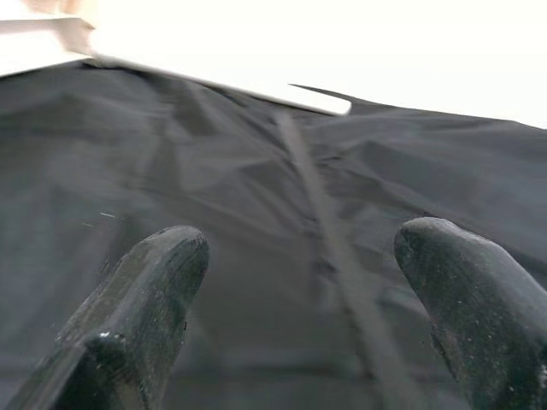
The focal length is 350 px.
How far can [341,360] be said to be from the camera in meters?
0.148

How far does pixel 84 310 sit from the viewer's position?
6.2 centimetres

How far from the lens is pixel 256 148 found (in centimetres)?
33.5

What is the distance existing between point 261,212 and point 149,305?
17.6 cm

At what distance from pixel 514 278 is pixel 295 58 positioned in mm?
527

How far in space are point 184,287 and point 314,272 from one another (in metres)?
0.122

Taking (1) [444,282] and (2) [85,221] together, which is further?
(2) [85,221]

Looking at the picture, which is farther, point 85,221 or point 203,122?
point 203,122

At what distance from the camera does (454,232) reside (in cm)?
8.2

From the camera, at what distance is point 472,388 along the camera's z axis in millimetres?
69

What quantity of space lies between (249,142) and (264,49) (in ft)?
0.829

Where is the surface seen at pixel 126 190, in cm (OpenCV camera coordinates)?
(-9.8, -0.6, 23.2)

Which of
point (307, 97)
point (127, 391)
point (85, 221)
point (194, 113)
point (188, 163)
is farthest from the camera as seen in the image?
point (307, 97)

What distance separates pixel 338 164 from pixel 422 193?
8.5cm

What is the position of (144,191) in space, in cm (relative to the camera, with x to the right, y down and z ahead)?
(-8.7, -0.6, 23.5)

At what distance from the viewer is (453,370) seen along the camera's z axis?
0.076m

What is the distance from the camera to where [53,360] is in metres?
0.056

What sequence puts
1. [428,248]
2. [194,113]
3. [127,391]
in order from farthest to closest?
1. [194,113]
2. [428,248]
3. [127,391]

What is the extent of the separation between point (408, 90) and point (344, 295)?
0.483 meters

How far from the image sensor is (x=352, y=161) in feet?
1.091

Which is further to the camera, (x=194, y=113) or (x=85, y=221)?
(x=194, y=113)

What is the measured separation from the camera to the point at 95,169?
248 mm

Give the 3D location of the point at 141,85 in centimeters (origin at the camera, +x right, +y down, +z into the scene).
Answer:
(-15.4, -13.4, 40.7)
